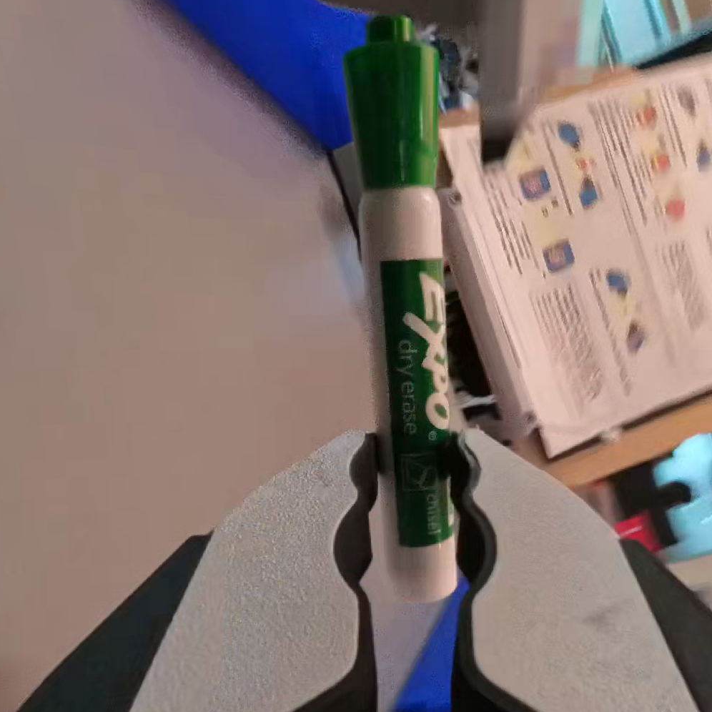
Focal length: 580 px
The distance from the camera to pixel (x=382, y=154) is 11.9 centimeters.
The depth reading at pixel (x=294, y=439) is 32.3 centimeters.
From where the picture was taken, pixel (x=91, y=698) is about 6.5 centimeters away.
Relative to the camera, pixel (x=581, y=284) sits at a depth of 51.0 centimeters.
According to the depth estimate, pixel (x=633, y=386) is 50.2 centimeters from the camera.
